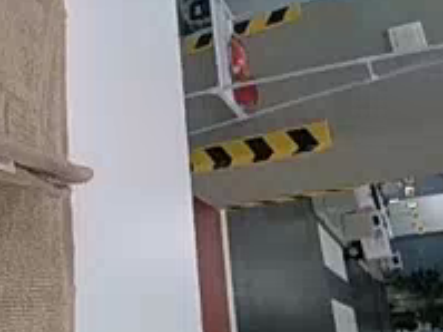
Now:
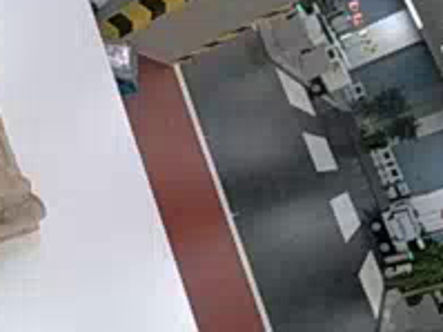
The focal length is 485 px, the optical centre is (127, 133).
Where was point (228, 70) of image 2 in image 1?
[271, 219]
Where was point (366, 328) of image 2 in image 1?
out of view
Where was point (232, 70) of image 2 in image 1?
[275, 219]
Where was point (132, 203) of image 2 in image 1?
out of view
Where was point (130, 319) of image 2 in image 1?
out of view
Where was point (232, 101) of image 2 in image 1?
[268, 254]
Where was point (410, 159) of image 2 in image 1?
out of view
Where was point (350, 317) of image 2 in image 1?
out of view
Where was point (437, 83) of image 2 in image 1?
out of view
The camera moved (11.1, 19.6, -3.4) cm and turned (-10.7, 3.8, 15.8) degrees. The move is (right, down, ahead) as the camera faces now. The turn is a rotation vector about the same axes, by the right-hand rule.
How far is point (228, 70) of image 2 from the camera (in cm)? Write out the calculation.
In image 1: (271, 219)
Lens distortion: small
With the camera's turn undone = (271, 219) rotated by (10.7, -3.8, -15.8) degrees = (241, 91)
Parallax in y = 91 - 70 = 21 px
Pixels from centre = 91 - 133 = -42 px
Depth = (focal length × move down - pixels from centre × move ahead) / parallax = (485 × 19.6 - (-42) × (-3.4)) / 21 = (9506 - 142.8) / 21 = 9363.2 / 21 = 445.9 cm
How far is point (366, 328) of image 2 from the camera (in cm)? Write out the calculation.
In image 1: out of view, so can't triangulate
Estimated depth ≈ 502.0 cm
